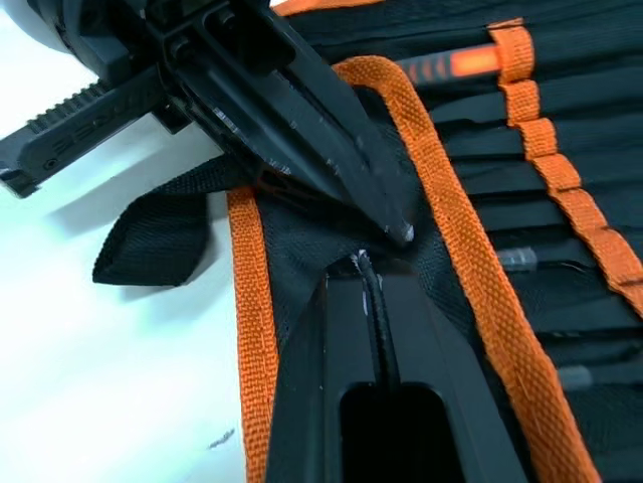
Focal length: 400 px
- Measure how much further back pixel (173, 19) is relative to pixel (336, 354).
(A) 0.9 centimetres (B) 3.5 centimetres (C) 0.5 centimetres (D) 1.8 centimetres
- (B) 3.5 centimetres
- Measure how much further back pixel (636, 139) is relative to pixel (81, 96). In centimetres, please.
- 2.2 centimetres
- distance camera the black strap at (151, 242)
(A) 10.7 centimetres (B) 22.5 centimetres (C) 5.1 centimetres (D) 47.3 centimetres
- (A) 10.7 centimetres
